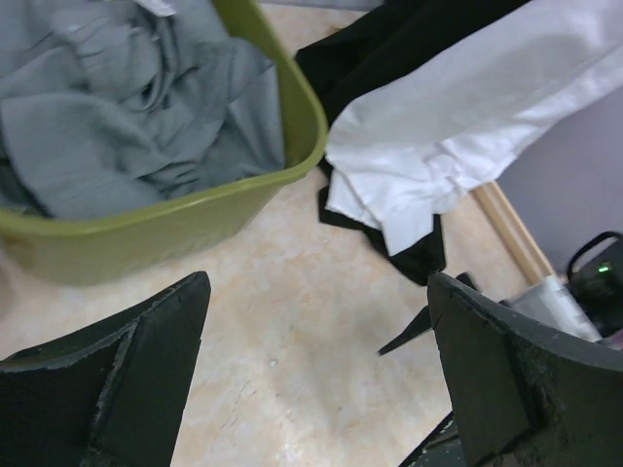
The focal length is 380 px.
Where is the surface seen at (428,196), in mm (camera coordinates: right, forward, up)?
(164, 557, 56)

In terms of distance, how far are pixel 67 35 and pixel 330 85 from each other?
37.0 cm

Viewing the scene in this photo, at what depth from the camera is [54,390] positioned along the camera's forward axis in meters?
0.063

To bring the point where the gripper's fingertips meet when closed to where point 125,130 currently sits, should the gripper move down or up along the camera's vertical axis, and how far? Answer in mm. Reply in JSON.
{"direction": "up", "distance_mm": 107}

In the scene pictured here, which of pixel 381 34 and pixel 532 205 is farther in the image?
pixel 532 205

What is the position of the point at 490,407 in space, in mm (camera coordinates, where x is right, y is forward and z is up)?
(44, 95, -43)

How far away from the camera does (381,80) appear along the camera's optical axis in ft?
1.460

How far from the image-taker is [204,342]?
376mm

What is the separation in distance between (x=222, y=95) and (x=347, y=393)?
0.347 m

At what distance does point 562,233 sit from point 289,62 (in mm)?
662

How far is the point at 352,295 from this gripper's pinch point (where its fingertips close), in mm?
341

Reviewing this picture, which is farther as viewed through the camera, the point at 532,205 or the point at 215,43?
the point at 532,205

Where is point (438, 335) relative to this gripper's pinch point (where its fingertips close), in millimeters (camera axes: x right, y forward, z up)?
(42, -14, -17)

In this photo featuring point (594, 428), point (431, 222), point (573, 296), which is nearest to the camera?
point (594, 428)

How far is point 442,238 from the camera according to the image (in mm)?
593

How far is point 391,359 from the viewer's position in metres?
0.468

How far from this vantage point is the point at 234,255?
0.431 m

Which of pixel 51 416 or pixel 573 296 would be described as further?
pixel 573 296

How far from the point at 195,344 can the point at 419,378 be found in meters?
0.407

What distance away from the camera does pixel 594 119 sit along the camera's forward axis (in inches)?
25.58

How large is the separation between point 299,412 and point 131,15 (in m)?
0.404

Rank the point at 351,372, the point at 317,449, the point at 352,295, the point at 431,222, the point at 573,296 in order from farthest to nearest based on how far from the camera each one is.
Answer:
the point at 431,222
the point at 352,295
the point at 351,372
the point at 317,449
the point at 573,296

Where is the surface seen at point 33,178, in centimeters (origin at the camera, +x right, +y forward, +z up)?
(-20.8, 27.6, 4.1)

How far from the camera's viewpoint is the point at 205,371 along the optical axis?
0.365m

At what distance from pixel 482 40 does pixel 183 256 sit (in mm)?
359

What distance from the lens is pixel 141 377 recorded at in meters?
0.093

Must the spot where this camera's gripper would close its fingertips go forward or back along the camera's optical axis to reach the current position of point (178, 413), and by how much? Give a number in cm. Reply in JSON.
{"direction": "back", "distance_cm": 3.1}
